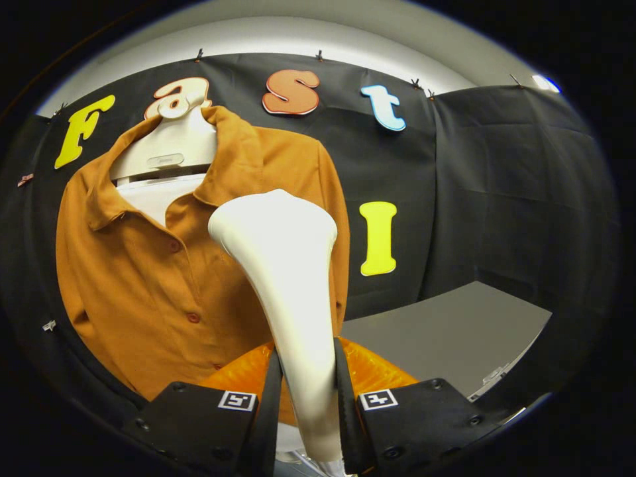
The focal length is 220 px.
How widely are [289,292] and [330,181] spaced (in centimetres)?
19.7

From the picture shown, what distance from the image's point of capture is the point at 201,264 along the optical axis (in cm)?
21.1

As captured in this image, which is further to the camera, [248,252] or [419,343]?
[419,343]

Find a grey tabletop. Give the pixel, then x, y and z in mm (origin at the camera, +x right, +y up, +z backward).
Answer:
(451, 331), at (285, -220, -353)

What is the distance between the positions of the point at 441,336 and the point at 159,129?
61.8 cm

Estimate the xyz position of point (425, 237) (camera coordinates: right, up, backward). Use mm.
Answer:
(520, 10, -958)

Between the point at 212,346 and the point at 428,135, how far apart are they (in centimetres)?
121.0

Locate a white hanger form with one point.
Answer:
(171, 149)

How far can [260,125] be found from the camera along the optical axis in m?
0.60

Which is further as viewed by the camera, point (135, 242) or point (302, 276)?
point (135, 242)

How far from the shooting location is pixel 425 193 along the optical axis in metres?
0.91

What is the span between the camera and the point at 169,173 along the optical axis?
19.2 centimetres

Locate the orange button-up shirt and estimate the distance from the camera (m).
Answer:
(145, 285), 0.186 m

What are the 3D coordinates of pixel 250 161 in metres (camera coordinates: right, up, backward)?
(-0.071, 0.096, -0.213)

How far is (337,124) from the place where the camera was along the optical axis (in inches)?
27.25

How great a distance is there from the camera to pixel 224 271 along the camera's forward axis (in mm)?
221

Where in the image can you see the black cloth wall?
(510,185)

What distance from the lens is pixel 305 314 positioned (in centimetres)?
11.0

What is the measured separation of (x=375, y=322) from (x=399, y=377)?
0.38 m

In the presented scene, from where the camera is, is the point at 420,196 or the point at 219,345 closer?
the point at 219,345

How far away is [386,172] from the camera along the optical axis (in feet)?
2.65
